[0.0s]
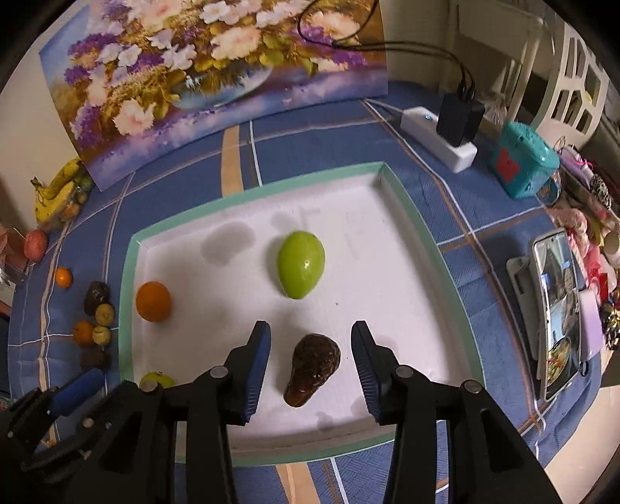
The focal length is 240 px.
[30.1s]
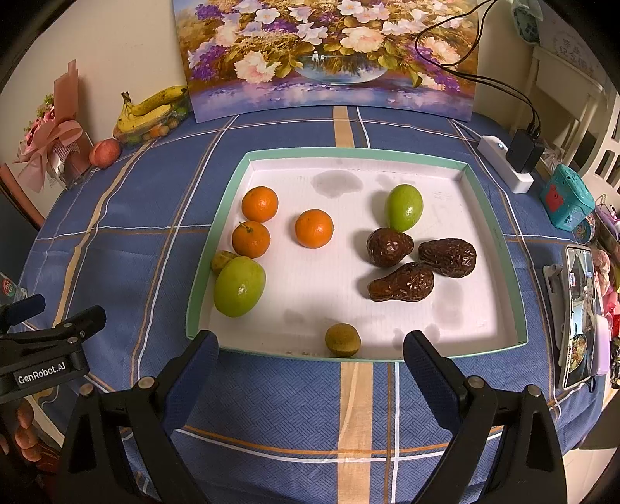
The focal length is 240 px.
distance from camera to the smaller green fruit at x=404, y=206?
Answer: 20.3 centimetres
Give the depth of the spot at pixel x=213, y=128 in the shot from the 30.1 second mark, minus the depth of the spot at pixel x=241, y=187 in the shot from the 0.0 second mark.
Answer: 12.3 centimetres
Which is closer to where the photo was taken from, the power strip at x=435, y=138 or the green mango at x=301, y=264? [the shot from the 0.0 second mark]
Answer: the green mango
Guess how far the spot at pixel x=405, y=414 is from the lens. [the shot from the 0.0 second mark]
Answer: 5.4 centimetres
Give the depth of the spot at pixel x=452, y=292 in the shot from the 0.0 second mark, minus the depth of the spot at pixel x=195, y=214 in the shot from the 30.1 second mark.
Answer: -10.5 centimetres
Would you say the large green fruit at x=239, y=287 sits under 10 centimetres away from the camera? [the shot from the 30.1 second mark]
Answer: no
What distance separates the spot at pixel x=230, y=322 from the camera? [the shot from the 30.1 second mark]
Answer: 19.5 centimetres
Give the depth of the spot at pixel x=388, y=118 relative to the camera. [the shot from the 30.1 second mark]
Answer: 34.1 centimetres
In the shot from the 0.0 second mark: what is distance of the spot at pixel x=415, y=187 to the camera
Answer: 23.2 centimetres
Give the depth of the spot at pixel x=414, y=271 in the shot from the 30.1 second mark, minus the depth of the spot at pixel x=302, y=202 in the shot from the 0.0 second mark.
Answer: -6.6 centimetres
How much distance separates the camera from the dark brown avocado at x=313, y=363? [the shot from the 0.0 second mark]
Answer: 14.5 centimetres
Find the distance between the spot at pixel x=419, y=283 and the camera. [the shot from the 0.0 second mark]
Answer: 18.9 centimetres
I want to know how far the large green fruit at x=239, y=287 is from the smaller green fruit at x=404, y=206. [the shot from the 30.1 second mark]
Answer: 16.0 centimetres
